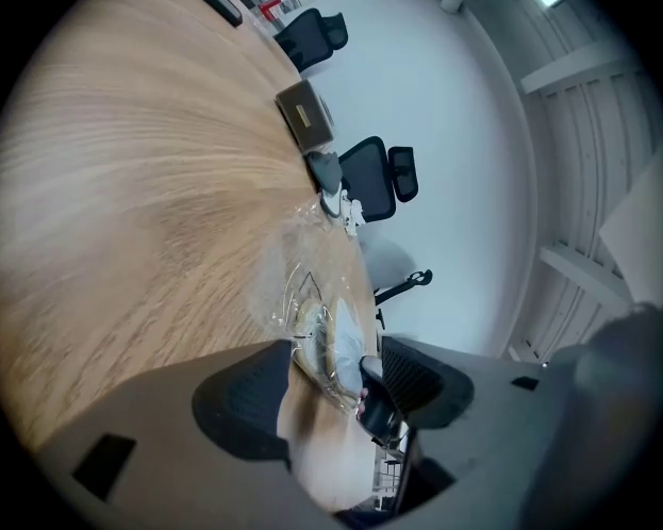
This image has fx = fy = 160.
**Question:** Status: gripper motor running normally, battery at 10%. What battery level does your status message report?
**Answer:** 10%

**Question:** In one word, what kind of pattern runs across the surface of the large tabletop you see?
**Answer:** Woodgrain

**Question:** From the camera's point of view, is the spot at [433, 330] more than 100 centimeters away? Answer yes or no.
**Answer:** yes

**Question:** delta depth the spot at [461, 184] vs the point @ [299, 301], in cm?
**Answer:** 93.8

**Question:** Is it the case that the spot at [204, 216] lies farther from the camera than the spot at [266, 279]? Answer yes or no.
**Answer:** no

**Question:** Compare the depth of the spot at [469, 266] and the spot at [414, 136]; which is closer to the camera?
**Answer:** spot at [414, 136]

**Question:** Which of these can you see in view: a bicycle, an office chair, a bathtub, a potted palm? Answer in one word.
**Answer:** Chair

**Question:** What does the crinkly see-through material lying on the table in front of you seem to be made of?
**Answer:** Clear plastic

